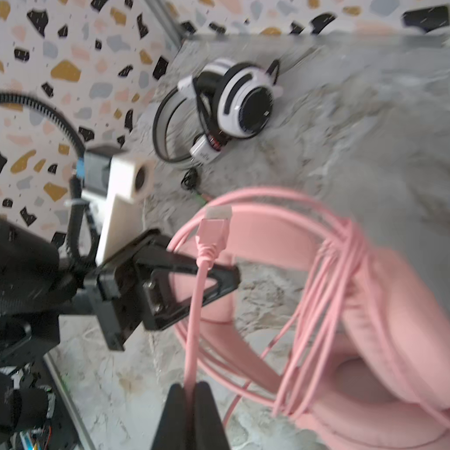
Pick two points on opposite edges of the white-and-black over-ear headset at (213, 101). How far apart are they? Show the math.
Physical span: about 12.2 cm
Edge pixels: (197, 74), (235, 138)
Span in the image = sqrt((235 - 197)^2 + (138 - 74)^2) = 74 px
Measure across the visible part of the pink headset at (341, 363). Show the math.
Physical span: about 12.6 cm
Edge pixels: (317, 433), (383, 248)
Span in the image = sqrt((383 - 317)^2 + (433 - 248)^2) = 196 px
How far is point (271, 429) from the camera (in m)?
0.33
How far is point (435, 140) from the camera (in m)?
0.34
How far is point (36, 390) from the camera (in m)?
0.52
